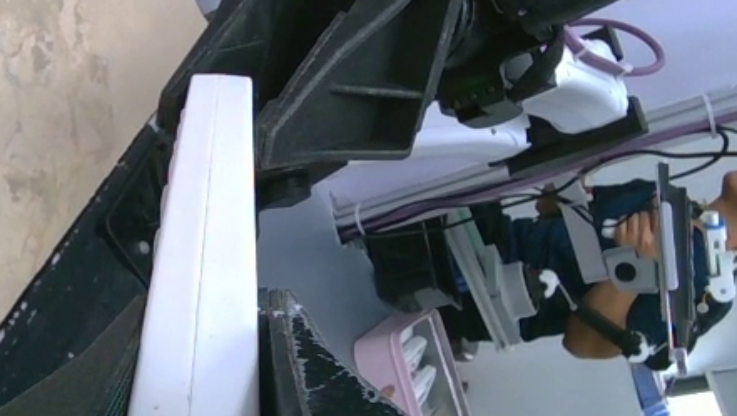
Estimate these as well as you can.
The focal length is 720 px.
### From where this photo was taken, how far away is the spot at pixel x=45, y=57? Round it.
Depth: 0.47 metres.

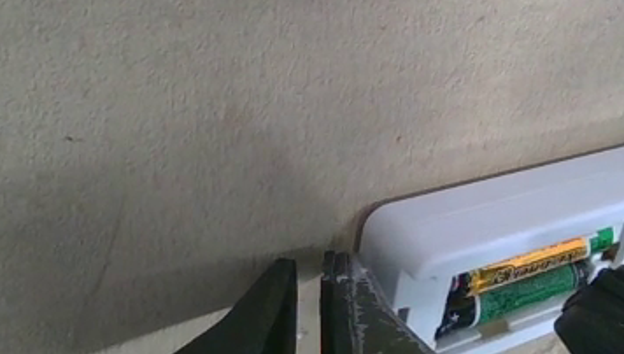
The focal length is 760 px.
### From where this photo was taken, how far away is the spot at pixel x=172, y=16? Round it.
Depth: 0.11 metres.

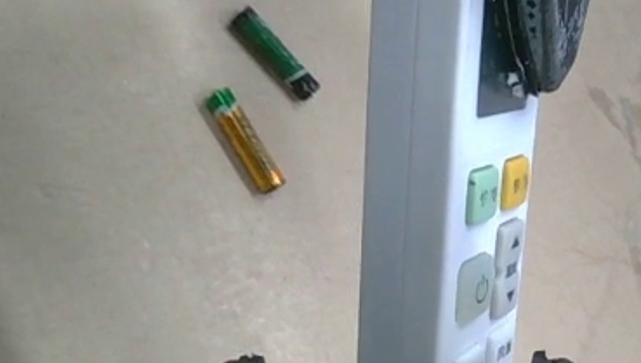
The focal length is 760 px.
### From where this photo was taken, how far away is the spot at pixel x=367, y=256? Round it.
Depth: 0.14 metres.

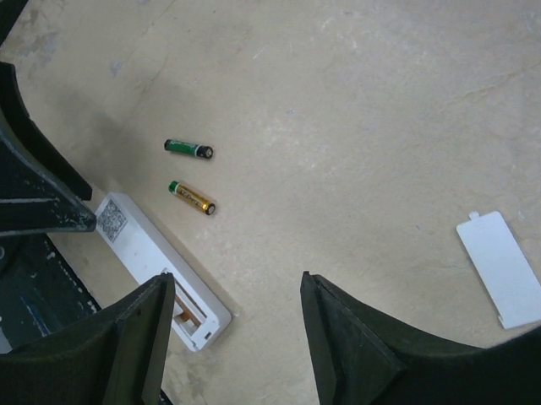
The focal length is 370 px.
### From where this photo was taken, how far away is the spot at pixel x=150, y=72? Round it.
Depth: 0.32 metres.

